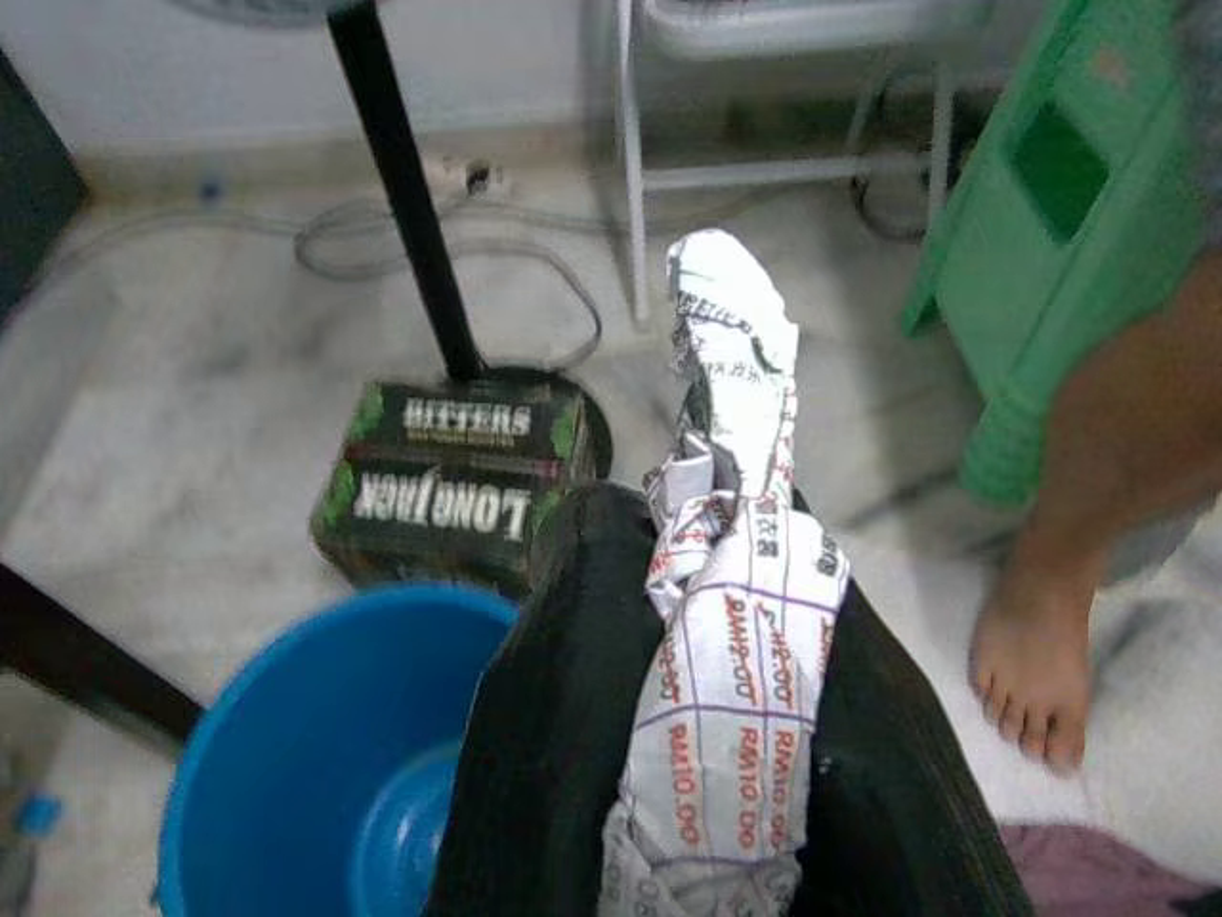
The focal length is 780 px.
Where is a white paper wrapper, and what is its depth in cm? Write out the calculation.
Position in the image: (749, 577)
Edges: (650, 572), (842, 594)
Size in pixels = √((842 - 650)² + (594 - 572)²) = 193 px
True size ≈ 1.6 cm
Distance = focal length × true size / size in pixels = 780 × 1.6 / 193 = 6.5 cm
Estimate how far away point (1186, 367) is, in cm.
44.4
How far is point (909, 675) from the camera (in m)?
0.066
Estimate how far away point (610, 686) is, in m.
0.060
